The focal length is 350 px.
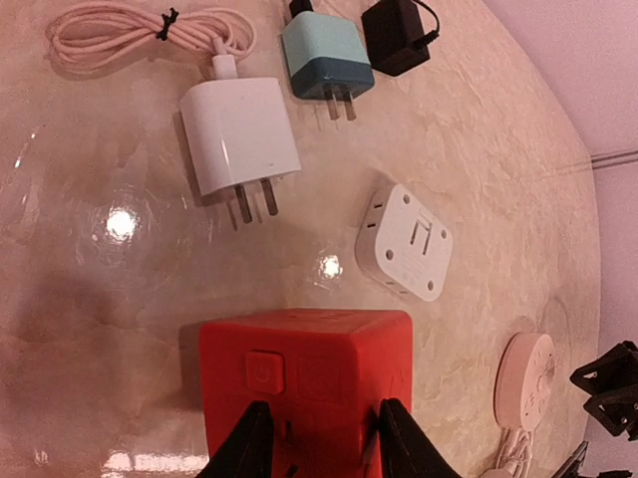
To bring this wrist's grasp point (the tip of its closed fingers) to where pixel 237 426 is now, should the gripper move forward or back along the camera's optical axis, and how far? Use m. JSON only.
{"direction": "back", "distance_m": 0.017}

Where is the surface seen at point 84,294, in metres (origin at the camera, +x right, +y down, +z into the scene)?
(-0.090, 0.021, 0.113)

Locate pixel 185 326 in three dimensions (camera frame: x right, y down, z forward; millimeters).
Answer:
(-55, 36, 136)

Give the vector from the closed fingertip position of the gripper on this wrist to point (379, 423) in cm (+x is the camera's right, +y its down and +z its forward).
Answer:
(1.6, 0.2, -0.4)

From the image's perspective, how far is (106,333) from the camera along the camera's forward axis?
0.116m

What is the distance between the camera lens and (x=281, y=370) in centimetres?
9.1

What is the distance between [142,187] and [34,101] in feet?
0.206

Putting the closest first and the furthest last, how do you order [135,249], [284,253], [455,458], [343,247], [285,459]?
[285,459] → [135,249] → [284,253] → [343,247] → [455,458]

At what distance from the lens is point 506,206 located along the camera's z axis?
1.036 ft

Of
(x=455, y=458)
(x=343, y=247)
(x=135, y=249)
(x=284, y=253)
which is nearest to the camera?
(x=135, y=249)

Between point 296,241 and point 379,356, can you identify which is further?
point 296,241

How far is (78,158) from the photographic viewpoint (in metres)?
0.114

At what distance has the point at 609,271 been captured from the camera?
653mm

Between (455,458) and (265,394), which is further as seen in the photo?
(455,458)

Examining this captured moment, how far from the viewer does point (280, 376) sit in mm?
90

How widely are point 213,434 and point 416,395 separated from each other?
5.98 inches

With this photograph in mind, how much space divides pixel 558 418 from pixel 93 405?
1.956 feet

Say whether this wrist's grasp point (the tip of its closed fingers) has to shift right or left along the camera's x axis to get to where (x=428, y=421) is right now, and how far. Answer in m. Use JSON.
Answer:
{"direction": "right", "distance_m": 0.075}

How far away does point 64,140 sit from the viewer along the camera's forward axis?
11.1 centimetres

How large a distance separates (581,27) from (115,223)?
25.72 inches

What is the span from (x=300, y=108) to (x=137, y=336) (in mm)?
137

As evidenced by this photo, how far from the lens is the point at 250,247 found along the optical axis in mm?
156

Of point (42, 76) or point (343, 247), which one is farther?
point (343, 247)

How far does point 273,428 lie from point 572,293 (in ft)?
1.815

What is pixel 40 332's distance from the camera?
10.0 centimetres

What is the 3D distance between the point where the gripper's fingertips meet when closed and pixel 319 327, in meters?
0.026

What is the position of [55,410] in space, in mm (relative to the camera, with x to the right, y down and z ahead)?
(-103, 66, 98)
